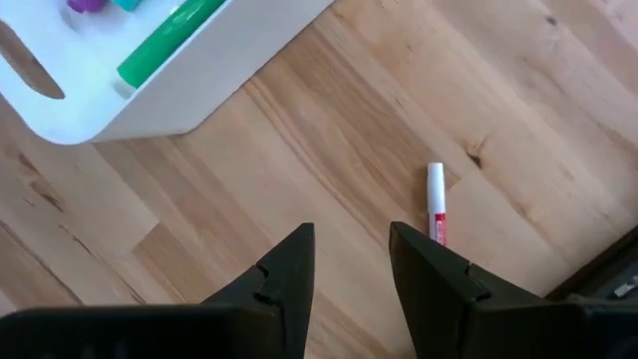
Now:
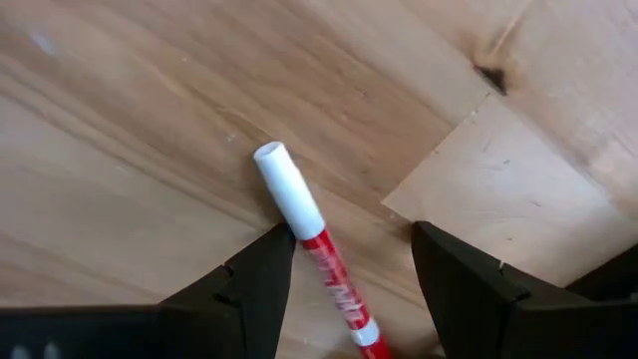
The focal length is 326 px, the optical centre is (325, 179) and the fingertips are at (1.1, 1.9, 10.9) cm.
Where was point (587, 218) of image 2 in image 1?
[533, 248]
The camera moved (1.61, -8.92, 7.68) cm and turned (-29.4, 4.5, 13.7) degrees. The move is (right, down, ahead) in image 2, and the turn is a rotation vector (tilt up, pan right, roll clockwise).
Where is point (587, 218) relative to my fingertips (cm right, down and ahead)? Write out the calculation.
Match in image 1: (533, 248)
Lens distortion: small
Corrected for the turn = (533, 248) rotated by (29.4, -4.5, -13.7) degrees = (500, 28)
Shift in y = 28 - 218 = -190 px
Pixels from centre = 28 - 179 = -151 px
Depth = (focal length * move down - pixels from centre * move ahead) / shift = (326 * (-8.92) - (-151) * 7.68) / (-190) = (-2907.92 - (-1159.68)) / (-190) = -1748.24 / (-190) = 9.2 cm
Right of the camera = (x - centre x) * depth / focal length = (587 - 325) * 9.2 / 326 = 7.4 cm
Down from the camera = (y - centre y) * depth / focal length = (218 - 179) * 9.2 / 326 = 1.1 cm
From the fingertips = (right, down, depth) - fingertips = (7.4, 1.1, 9.2) - (1.1, 1.9, 10.9) = (6.3, -0.8, -1.7) cm
Between the fingers? no
